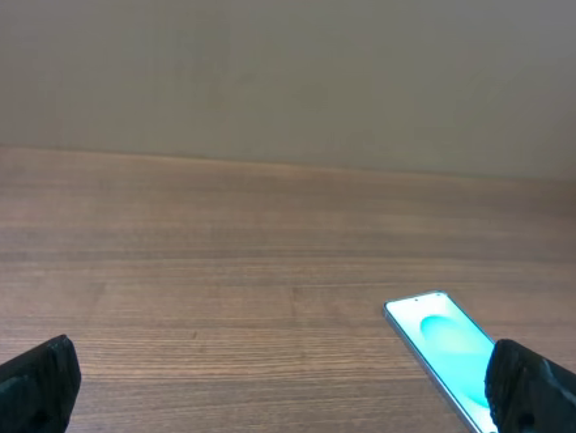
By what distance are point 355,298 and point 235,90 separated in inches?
13.05

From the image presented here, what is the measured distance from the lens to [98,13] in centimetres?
49.9

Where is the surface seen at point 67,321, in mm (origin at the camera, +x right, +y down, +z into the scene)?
(-169, 80, 323)

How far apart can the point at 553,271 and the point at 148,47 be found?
549mm

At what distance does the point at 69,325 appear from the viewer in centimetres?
32.1

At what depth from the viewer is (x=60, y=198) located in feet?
1.556

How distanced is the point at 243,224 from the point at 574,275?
0.377m

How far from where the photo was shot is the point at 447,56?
0.581 metres

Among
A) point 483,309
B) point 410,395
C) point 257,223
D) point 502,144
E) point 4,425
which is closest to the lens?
point 4,425

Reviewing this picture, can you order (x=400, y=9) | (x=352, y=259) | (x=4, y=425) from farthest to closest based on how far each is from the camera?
(x=400, y=9) > (x=352, y=259) > (x=4, y=425)

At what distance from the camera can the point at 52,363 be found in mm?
85

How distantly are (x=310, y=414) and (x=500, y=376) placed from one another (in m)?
0.217

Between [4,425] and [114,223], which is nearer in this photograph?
[4,425]

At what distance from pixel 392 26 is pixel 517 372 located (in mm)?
552

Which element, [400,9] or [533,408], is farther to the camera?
[400,9]

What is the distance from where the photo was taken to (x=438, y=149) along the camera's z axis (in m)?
0.657

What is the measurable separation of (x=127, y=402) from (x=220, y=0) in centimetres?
44.9

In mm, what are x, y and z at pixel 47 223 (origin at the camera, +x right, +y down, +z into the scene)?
(-245, 7, 429)

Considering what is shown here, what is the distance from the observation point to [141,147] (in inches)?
23.34

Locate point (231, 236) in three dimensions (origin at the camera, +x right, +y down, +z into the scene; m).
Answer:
(-0.060, 0.021, 0.453)

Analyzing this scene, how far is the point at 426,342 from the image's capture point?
0.343 m

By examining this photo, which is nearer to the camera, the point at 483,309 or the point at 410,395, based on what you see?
the point at 410,395

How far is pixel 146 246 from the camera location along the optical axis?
41.8cm
